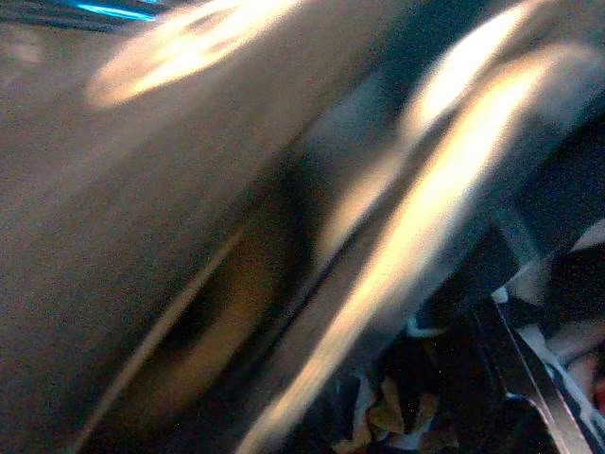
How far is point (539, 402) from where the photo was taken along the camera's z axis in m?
0.062

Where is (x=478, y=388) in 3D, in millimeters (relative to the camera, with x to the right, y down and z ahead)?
(31, 29, 69)

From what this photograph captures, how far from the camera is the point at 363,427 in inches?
3.53

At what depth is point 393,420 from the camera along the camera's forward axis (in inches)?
3.51

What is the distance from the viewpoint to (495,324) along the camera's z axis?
75mm

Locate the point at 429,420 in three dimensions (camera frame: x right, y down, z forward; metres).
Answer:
(0.028, 0.044, 0.088)

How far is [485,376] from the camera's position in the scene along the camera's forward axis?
6.9cm

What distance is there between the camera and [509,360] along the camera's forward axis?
69mm

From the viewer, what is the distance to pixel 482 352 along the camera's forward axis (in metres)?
0.072

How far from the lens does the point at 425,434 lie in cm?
8.8

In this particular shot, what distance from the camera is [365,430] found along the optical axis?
0.090 m

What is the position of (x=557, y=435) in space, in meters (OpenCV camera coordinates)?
(0.039, 0.032, 0.059)
